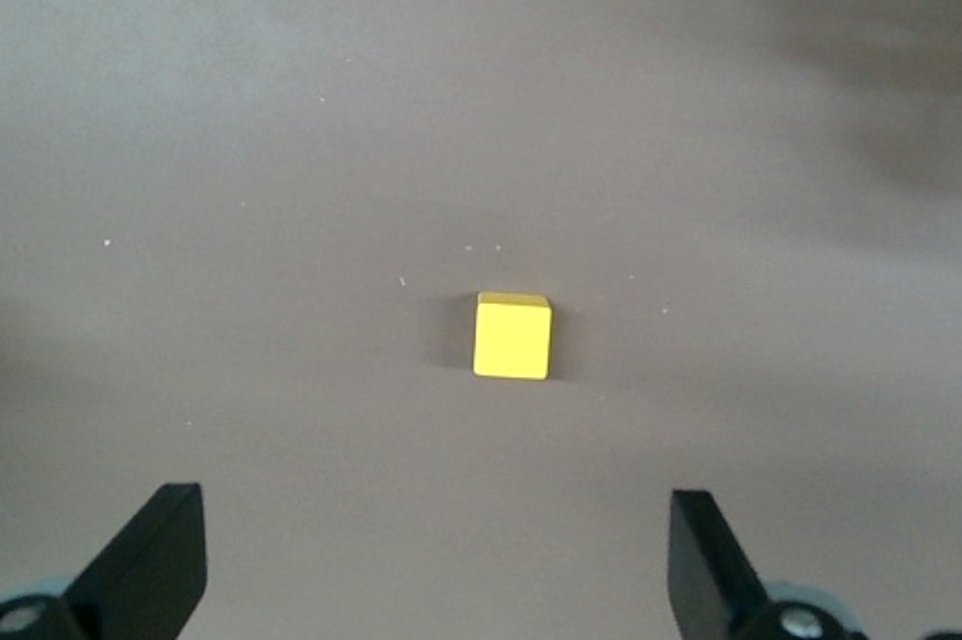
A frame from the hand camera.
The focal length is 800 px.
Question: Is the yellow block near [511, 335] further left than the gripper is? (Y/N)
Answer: N

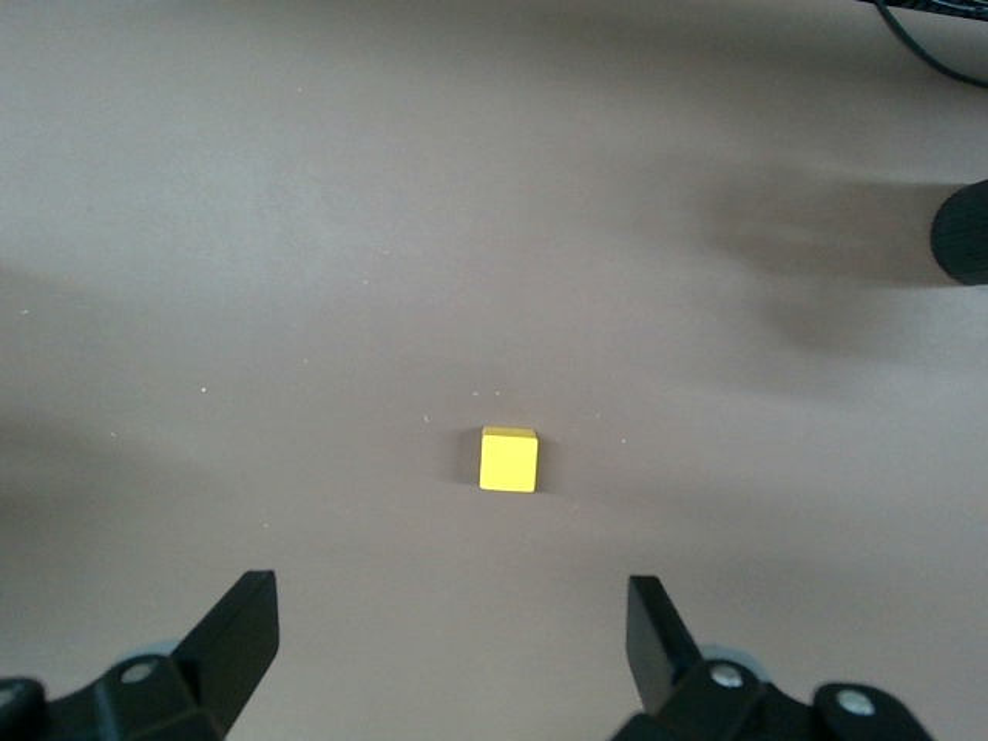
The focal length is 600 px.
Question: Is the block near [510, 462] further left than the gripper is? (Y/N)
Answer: N

